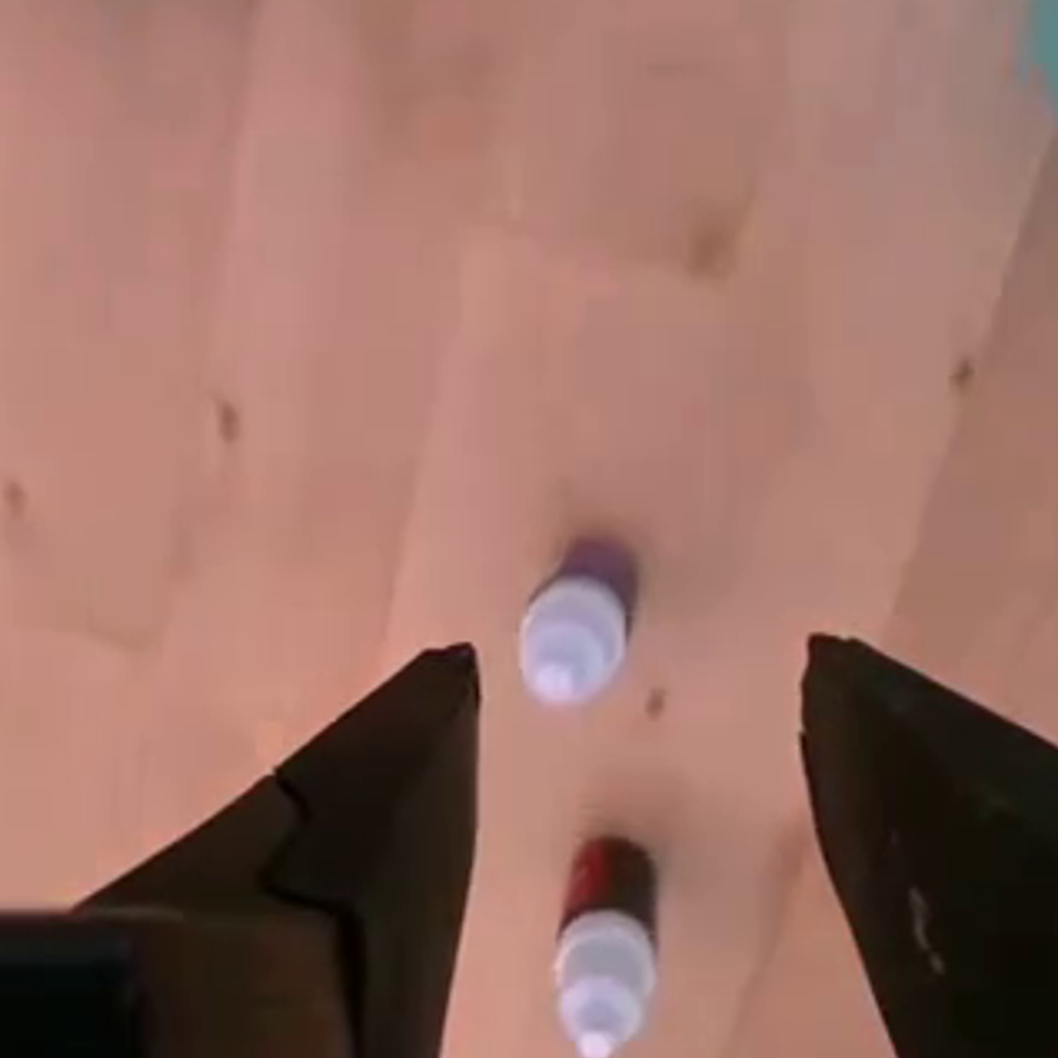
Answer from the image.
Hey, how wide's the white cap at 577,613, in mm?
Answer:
about 19 millimetres
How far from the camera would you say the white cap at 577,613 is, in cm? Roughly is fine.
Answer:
about 20 centimetres
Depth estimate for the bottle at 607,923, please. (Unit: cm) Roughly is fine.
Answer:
about 21 centimetres
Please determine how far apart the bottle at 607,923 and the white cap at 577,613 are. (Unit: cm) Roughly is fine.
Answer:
about 6 centimetres
